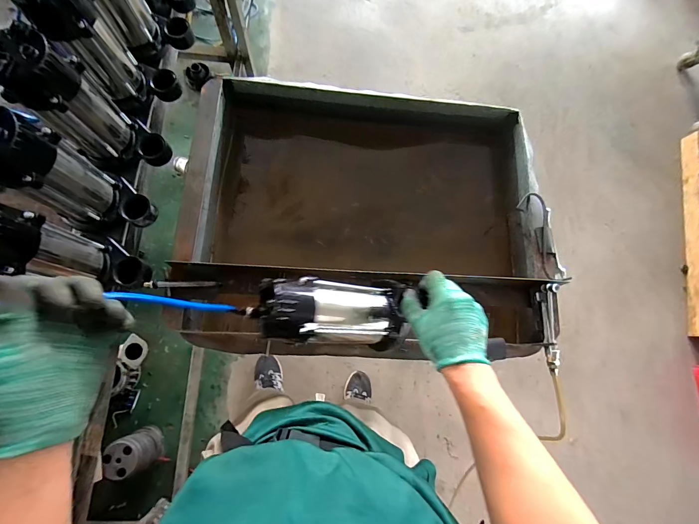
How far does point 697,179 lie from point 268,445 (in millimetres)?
2180

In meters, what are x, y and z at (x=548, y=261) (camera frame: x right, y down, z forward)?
(0.413, -0.002, 0.684)

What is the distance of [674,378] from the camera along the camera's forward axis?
144.9 centimetres

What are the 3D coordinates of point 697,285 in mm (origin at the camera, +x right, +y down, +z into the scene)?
(1543, 105, 1457)

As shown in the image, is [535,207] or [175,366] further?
[175,366]

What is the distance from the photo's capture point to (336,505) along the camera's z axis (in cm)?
28.6

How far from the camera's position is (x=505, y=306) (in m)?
0.772

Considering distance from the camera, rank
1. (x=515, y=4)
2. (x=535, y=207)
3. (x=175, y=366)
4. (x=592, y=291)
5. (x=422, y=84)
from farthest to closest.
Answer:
1. (x=515, y=4)
2. (x=422, y=84)
3. (x=592, y=291)
4. (x=175, y=366)
5. (x=535, y=207)

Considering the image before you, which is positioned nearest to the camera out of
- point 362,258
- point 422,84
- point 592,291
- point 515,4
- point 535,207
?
point 535,207

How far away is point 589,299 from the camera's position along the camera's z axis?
148.5 centimetres

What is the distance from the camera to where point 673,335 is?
1.484 metres

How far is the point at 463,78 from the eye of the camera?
5.762ft

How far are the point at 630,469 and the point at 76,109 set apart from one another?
212.3 cm

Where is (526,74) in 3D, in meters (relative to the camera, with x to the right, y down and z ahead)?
(0.946, -1.002, 1.760)

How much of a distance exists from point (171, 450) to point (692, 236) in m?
2.406

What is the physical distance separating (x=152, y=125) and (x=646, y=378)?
2.054m

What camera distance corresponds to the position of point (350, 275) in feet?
2.116

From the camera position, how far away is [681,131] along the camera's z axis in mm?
1685

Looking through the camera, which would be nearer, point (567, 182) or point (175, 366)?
point (175, 366)

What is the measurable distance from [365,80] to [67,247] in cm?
160.8

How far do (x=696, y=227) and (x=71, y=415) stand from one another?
87.16 inches

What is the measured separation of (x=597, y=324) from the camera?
1.460 metres

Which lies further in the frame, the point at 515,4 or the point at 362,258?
the point at 515,4
